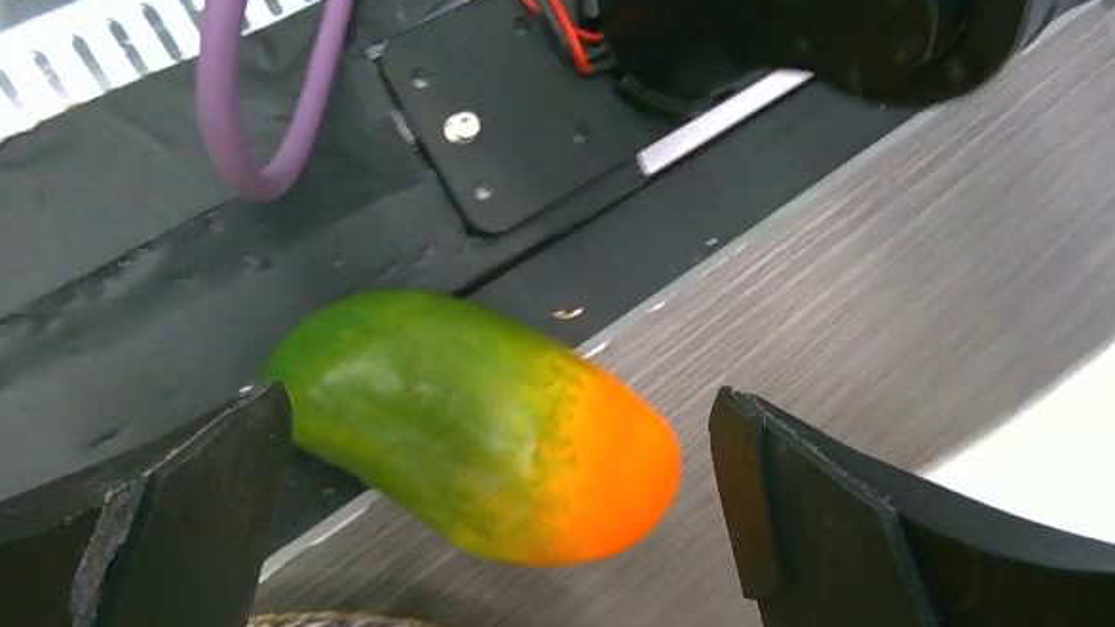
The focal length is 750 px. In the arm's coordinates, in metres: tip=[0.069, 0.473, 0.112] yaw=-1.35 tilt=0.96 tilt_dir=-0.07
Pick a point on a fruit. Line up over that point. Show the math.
Fruit: pixel (506, 439)
Spot straight below the gripper: (441, 398)
Offset right in the image ≈ 0.015 m
Offset up in the image ≈ -0.011 m
Image right, in the arm's axes = (cos(yaw), sin(yaw)) = (cos(-1.35), sin(-1.35)) = (0.219, -0.976)
Image up, in the arm's axes = (-sin(yaw), cos(yaw)) = (0.976, 0.219)
Move = offset right × image right + offset up × image up = 0.015 × (0.219, -0.976) + (-0.011) × (0.976, 0.219) = (-0.007, -0.017) m
Goal = tip + move = (0.069, 0.473) + (-0.007, -0.017) = (0.062, 0.456) m
Length of the move = √((-0.007)² + (-0.017)²) = 0.018 m
Lined up to begin with (within 0.02 m)? 0.018 < 0.02, so yes
